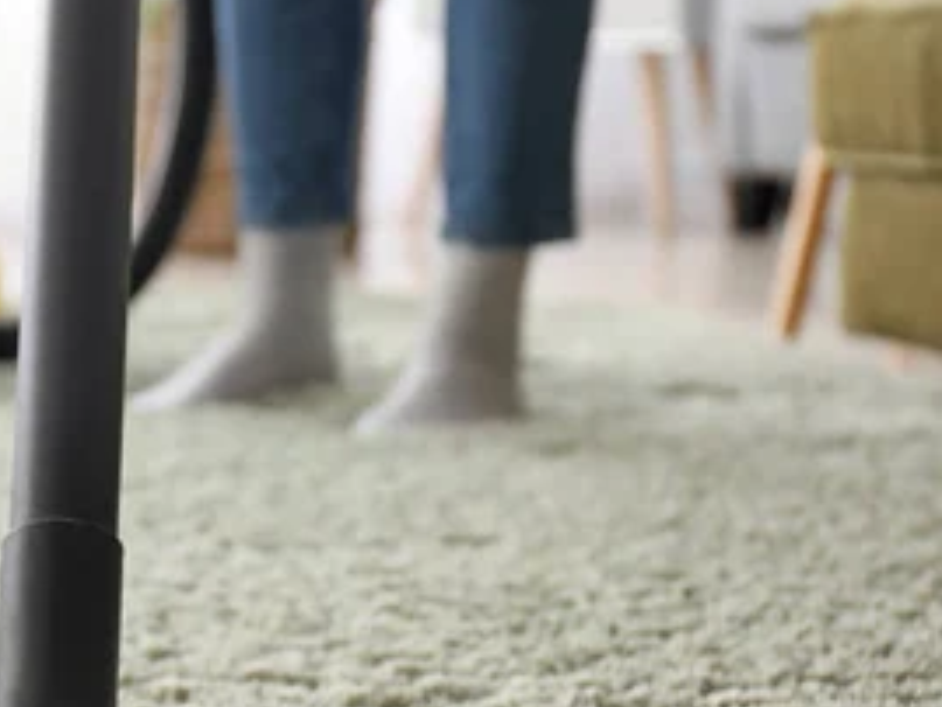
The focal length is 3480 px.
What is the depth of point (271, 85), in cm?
197.2
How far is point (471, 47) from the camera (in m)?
1.867
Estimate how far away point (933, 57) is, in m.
1.999
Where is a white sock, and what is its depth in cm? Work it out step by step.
Position in the image: (267, 323)
Endpoints: (152, 411), (341, 229)
Size in the image = √((341 − 152)² + (411 − 229)²) = 262 px
Real size ≈ 15.2 cm
Depth = focal length × real size ÷ size in the image = 3480 × 15.2 ÷ 262 = 201.9 cm
